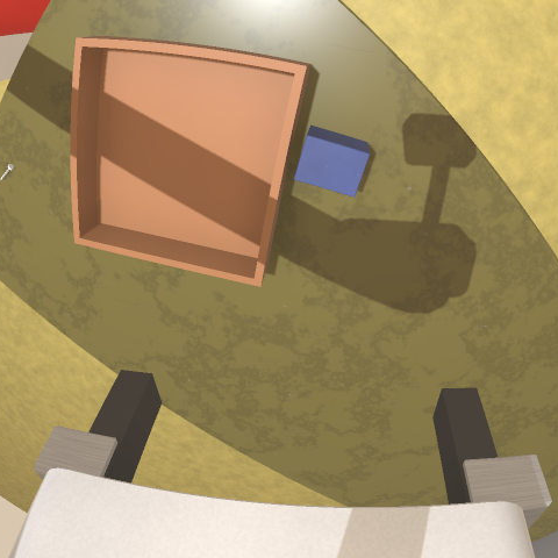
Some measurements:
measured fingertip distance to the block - 230 millimetres.
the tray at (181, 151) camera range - 352 millimetres.
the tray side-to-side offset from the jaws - Left by 129 millimetres.
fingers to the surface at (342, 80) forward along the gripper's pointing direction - 270 millimetres.
